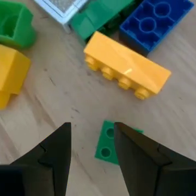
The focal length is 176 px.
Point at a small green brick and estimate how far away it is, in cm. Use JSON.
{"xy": [109, 143], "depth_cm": 13.8}
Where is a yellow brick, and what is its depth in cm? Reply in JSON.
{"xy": [126, 62], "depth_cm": 12.9}
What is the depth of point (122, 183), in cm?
15.3
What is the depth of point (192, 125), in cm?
14.5
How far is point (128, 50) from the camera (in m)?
0.130
